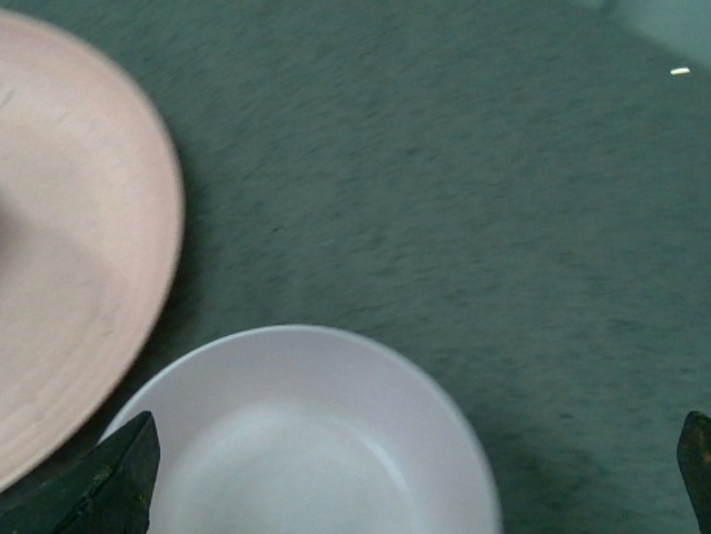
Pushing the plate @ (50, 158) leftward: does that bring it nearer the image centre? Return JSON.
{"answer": "no"}
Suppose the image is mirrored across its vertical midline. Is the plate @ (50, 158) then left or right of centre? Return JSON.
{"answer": "right"}
